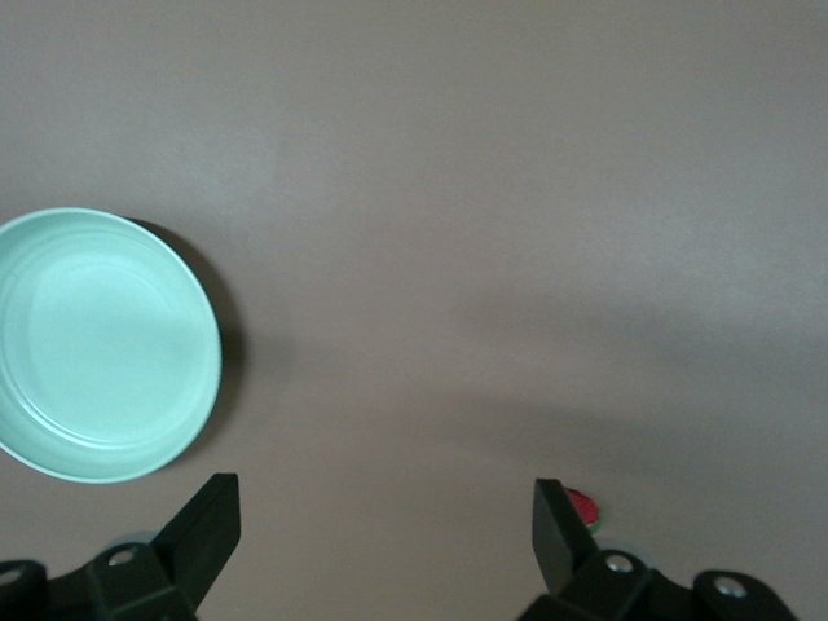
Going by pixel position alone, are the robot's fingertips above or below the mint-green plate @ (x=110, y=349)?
In the 2D image, the robot's fingertips are below the mint-green plate @ (x=110, y=349).
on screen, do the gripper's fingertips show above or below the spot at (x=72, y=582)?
In the image, the gripper's fingertips are above the spot at (x=72, y=582).
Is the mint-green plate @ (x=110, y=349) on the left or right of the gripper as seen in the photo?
With the gripper as reference, the mint-green plate @ (x=110, y=349) sits to the left.
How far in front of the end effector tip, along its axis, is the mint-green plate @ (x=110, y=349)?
Ignoring sideways offset, the mint-green plate @ (x=110, y=349) is ahead of the fingertips along the tool axis by 21.1 cm.
